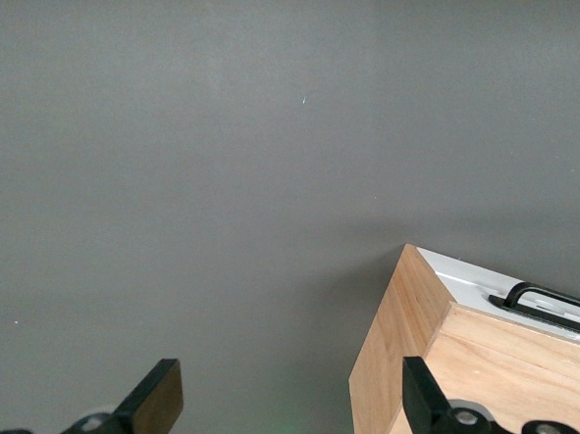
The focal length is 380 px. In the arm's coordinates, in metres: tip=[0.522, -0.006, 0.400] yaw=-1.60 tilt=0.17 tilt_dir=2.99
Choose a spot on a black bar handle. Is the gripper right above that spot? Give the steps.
Black bar handle: at (522, 288)
Where the gripper would land: (315, 211)
Error right in the picture ~ 0.231 m
Error up in the picture ~ -0.061 m
Picture right, in the arm's axes = (cos(yaw), sin(yaw)) = (cos(-1.60), sin(-1.60)) = (-0.029, -1.000)
Picture up, in the arm's axes = (-sin(yaw), cos(yaw)) = (1.000, -0.029)
Move = error right * picture right + error up * picture up = 0.231 * (-0.029, -1.000) + (-0.061) * (1.000, -0.029) = (-0.068, -0.229) m
New position = tip + move = (0.522, -0.006) + (-0.068, -0.229) = (0.454, -0.235) m
Distance to move = sqrt((-0.068)**2 + (-0.229)**2) = 0.239 m
Lined up (within 0.02 m)? 0.239 >= 0.02, so no
